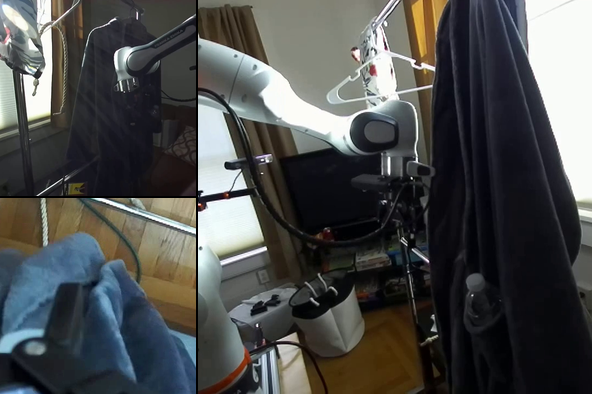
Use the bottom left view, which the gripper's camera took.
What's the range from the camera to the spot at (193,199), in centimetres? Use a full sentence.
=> From the lens, the spot at (193,199) is about 115.1 cm away.
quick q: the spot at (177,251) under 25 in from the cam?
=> nope
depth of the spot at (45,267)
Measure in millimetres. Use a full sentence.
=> From the viewpoint of this photo, the spot at (45,267) is 454 mm away.
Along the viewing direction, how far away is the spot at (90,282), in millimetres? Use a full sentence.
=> The spot at (90,282) is at a depth of 483 mm.
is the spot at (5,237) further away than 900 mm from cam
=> yep
